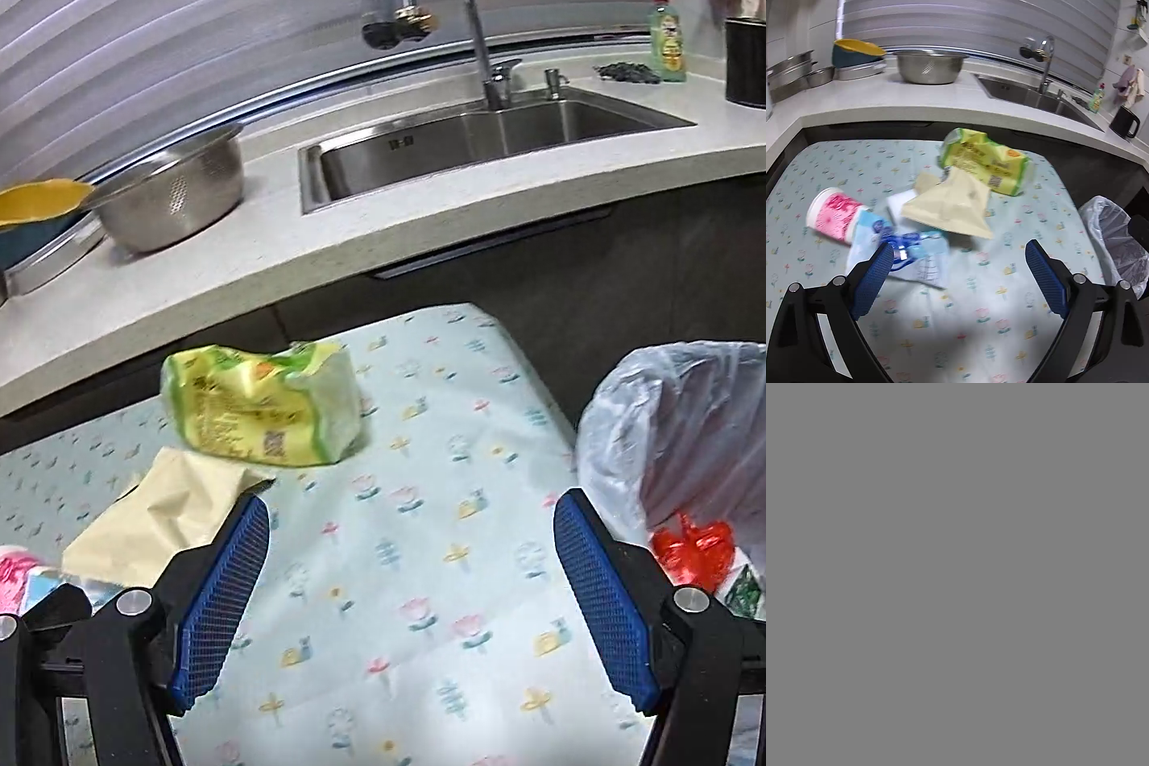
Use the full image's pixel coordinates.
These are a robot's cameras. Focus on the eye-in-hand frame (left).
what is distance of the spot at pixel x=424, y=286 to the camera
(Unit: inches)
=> Approx. 20.7 inches
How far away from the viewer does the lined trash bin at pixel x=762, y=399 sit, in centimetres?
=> Approx. 31.4 centimetres
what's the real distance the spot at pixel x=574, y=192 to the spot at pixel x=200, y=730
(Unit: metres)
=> Approx. 0.564 metres
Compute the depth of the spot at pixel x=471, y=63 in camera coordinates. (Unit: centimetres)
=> Approx. 89.0 centimetres
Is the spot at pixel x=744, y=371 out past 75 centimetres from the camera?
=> Nope
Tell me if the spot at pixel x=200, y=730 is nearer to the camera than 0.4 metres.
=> Yep
